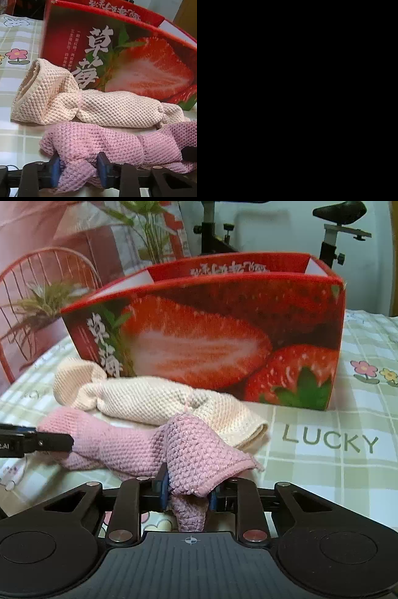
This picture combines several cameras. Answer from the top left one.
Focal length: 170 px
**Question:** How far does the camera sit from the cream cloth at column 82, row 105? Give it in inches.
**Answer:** 8.2 inches.

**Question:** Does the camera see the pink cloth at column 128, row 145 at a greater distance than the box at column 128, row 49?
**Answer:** No.

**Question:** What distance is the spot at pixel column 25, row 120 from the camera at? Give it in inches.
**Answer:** 7.2 inches.

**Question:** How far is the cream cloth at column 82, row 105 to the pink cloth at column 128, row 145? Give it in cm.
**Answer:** 7.4 centimeters.

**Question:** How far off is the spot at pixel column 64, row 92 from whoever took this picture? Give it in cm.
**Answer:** 20.4 centimeters.

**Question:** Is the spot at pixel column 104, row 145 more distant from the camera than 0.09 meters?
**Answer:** Yes.

